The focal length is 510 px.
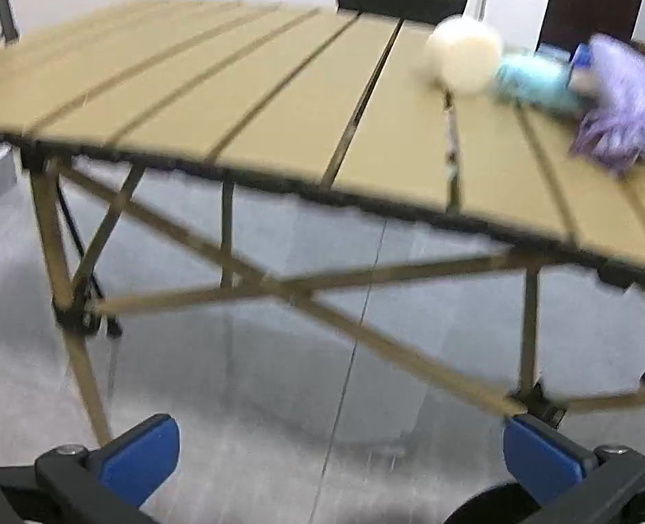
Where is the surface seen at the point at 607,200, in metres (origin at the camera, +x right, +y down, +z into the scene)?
(0.165, -0.038, 0.264)

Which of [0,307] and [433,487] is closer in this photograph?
[433,487]

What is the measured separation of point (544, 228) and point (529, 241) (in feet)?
0.037

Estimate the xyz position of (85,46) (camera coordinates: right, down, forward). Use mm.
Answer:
(-231, -211, 427)

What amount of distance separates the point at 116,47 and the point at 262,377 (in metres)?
0.524

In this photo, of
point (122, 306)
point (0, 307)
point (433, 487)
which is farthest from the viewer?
point (0, 307)

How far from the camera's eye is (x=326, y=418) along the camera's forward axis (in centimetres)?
72.1

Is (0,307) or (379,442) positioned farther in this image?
(0,307)

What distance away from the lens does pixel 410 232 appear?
115.4 centimetres

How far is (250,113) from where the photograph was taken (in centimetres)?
29.7

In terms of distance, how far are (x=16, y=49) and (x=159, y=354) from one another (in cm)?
51.6

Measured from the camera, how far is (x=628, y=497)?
7.3 cm

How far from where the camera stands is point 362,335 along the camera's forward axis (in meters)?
0.345

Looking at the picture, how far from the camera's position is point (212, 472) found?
0.628 m

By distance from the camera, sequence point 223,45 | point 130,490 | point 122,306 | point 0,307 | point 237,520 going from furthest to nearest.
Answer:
point 0,307
point 237,520
point 223,45
point 122,306
point 130,490

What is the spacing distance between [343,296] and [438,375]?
0.596m

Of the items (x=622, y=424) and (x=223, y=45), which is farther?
(x=622, y=424)

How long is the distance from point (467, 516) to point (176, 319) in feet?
2.058

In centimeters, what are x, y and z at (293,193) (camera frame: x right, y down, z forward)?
(-1.4, -3.2, 23.7)

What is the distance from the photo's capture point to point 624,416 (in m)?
0.761

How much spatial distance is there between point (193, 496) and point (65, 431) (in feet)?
0.714

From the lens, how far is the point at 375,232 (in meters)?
1.139

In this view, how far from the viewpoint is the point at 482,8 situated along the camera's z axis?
1622 mm
